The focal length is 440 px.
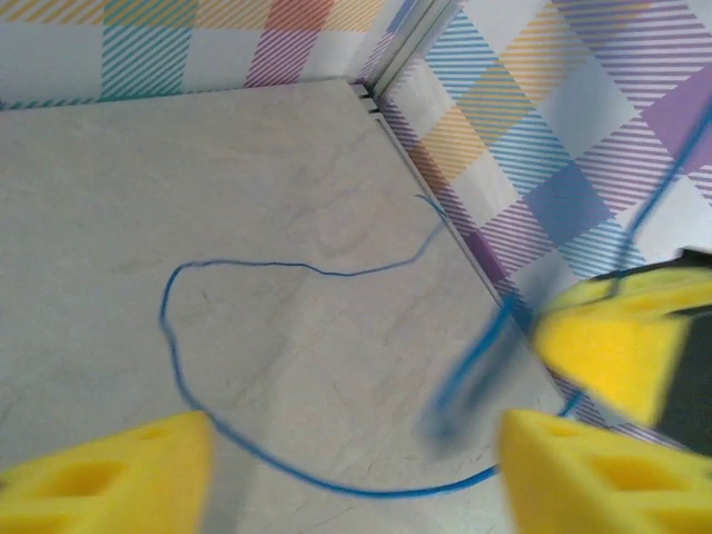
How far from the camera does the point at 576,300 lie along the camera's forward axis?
149 millimetres

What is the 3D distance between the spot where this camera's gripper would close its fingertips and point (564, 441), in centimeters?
4.1

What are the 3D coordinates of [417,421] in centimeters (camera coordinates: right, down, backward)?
(7.3, 16.4, -46.8)

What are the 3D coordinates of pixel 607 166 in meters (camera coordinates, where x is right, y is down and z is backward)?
(0.322, -0.127, -0.540)

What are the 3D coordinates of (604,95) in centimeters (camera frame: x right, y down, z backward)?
(30.6, -20.8, -51.9)

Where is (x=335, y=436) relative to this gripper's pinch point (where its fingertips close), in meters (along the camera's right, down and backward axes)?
(-0.014, 0.125, -0.323)

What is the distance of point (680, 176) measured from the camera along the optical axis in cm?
49.1

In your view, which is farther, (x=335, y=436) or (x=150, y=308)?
(x=335, y=436)

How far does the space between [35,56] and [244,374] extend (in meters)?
0.342

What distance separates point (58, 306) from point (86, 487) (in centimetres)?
33.8

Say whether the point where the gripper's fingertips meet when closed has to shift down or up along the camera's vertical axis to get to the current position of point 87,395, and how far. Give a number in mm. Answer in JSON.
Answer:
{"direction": "down", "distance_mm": 63}

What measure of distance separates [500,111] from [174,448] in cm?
64.4

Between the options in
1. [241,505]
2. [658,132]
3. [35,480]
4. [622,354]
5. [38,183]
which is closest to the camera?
[35,480]

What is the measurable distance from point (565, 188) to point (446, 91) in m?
0.230

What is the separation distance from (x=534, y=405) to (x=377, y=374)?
0.239 metres

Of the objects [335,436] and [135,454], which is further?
[335,436]

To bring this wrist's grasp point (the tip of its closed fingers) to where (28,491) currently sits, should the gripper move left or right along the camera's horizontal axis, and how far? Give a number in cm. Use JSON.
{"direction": "left", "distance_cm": 4.7}

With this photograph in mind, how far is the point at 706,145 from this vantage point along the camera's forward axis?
467 mm

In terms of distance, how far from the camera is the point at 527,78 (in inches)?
22.63

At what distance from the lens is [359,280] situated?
1.687ft

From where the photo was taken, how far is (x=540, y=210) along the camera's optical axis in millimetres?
618

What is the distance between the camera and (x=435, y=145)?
2.324ft

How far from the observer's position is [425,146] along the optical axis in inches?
28.40

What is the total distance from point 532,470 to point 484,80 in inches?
25.14

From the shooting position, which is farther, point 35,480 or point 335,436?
point 335,436

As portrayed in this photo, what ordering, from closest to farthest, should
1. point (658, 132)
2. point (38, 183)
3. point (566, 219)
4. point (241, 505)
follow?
point (241, 505)
point (38, 183)
point (658, 132)
point (566, 219)

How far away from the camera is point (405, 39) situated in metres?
0.653
